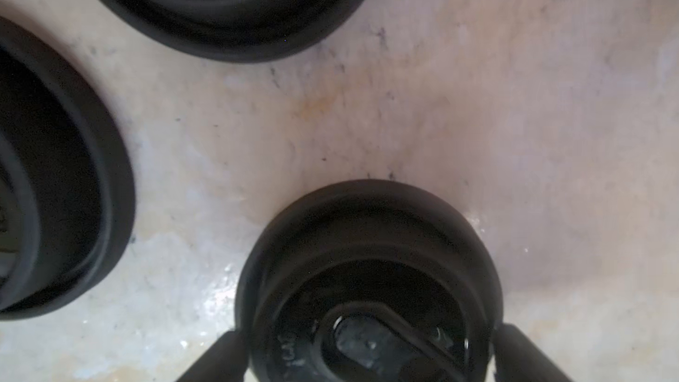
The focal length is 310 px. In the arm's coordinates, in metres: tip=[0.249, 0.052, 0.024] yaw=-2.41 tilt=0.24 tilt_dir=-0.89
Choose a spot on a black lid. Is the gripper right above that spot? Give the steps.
Black lid: at (367, 241)
Spot straight below the gripper: (369, 355)
Error right in the image ~ 0.000 m
Error up in the image ~ 0.036 m
Image right, in the arm's axes = (cos(yaw), sin(yaw)) = (cos(-2.41), sin(-2.41)) = (-0.744, -0.668)
Image up, in the arm's axes = (-sin(yaw), cos(yaw)) = (0.668, -0.744)
Move = error right * image right + error up * image up = 0.000 * (-0.744, -0.668) + 0.036 * (0.668, -0.744) = (0.024, -0.027) m
Goal = tip + move = (0.249, 0.052) + (0.024, -0.027) = (0.273, 0.025) m
Distance to move = sqrt(0.024**2 + (-0.027)**2) = 0.036 m
Lined up (within 0.02 m)? 0.036 >= 0.02, so no
